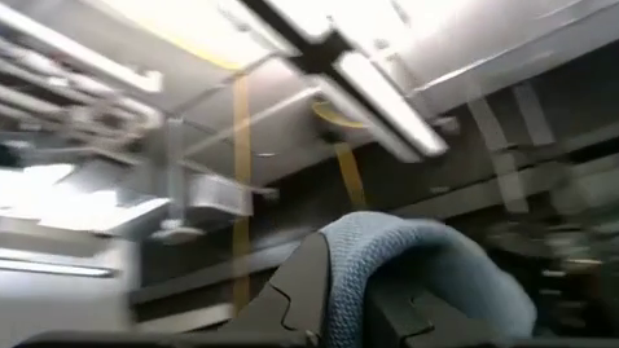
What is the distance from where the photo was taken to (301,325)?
0.199 ft

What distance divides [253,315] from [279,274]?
1.6cm

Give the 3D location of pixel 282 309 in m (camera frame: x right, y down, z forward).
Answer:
(-0.004, 0.022, 0.066)

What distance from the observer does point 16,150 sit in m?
2.137

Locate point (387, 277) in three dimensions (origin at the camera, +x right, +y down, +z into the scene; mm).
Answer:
(14, 19, 79)

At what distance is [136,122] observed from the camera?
2.328 meters

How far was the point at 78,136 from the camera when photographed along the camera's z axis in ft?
7.570

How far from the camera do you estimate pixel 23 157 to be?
7.094ft

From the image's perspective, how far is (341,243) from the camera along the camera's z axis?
8.6 cm

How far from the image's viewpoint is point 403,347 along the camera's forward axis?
57 millimetres

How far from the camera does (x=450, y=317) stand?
6.5cm

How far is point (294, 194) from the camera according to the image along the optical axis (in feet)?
11.683

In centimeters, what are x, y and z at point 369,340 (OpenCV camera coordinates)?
(1.1, 2.9, 7.4)
